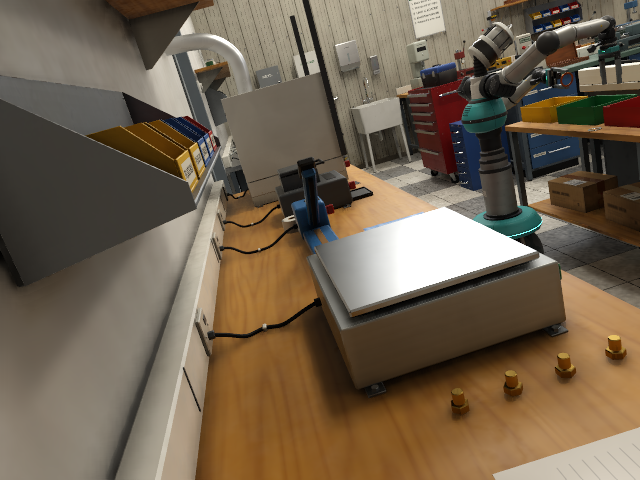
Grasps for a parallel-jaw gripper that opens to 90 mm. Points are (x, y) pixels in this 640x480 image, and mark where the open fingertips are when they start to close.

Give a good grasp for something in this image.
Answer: [[542, 366], [587, 375]]

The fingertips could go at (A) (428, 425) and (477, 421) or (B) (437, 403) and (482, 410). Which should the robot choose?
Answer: B

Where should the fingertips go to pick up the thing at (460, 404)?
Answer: [[438, 402], [481, 411]]

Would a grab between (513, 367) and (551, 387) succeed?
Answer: No

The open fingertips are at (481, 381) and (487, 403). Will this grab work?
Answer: No

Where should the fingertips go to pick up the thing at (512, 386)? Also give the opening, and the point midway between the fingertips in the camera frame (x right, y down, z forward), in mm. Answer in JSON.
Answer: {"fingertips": [[494, 397], [531, 378]], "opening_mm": 57, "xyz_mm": [237, 181, 628]}

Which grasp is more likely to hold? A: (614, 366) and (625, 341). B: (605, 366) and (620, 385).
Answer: A

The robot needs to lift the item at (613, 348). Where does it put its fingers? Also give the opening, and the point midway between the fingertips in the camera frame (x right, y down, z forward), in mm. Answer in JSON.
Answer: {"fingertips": [[595, 361], [637, 343]], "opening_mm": 63, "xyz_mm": [370, 140, 639]}

